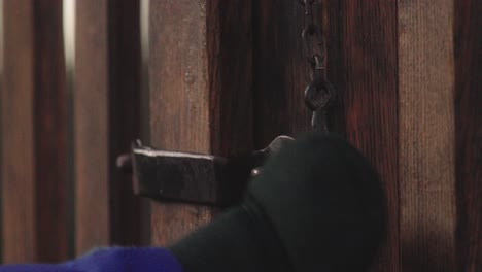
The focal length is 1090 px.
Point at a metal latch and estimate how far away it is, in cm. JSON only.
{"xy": [194, 173], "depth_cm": 77.7}
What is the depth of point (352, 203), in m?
0.63
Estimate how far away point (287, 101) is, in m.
0.78
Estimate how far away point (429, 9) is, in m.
0.68
